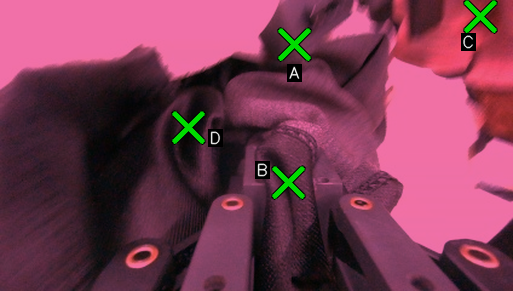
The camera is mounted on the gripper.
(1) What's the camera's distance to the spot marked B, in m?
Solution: approximately 0.090 m
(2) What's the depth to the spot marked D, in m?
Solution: approximately 0.131 m
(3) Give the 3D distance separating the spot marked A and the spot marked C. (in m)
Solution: approximately 0.091 m
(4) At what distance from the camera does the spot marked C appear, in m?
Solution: approximately 0.120 m
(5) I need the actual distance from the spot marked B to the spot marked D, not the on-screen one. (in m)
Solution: approximately 0.065 m
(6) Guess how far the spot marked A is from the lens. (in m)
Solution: approximately 0.106 m
